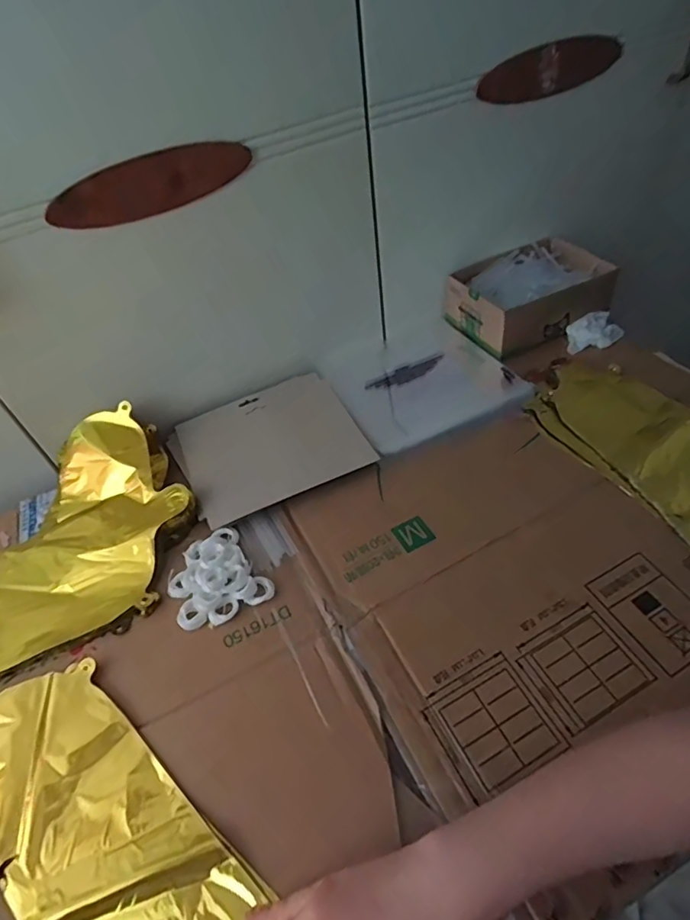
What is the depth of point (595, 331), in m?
0.68
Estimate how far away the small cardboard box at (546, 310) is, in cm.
74.3
